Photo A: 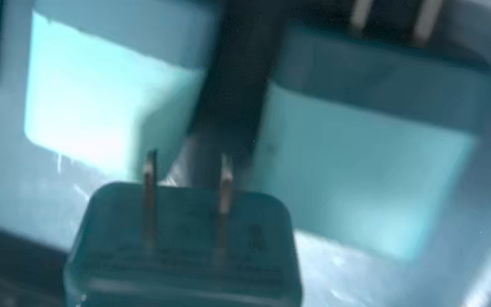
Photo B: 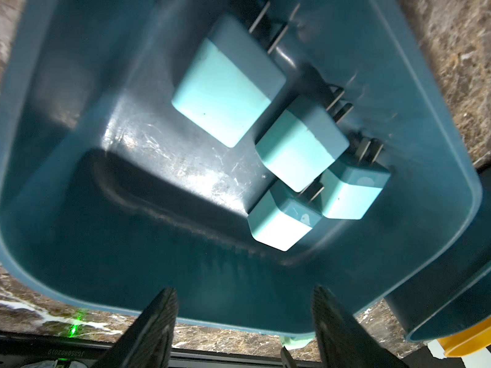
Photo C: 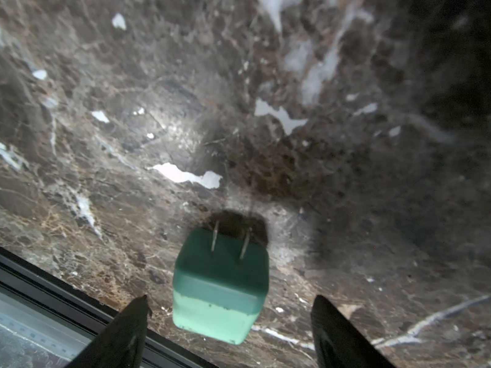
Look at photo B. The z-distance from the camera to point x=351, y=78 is 106 millimetres.
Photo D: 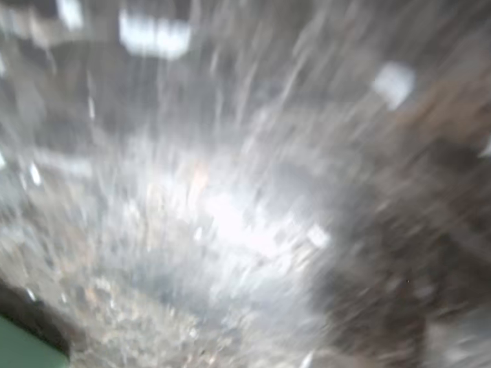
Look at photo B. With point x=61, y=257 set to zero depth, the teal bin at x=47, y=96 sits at -33 millimetres.
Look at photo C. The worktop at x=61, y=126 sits 84 millimetres from the camera.
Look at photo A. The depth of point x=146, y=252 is 73 millimetres.
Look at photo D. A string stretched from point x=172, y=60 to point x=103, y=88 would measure 22 millimetres.
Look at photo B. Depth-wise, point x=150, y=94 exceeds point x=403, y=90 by 30 millimetres.
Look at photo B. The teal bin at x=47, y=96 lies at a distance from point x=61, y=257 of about 70 millimetres.
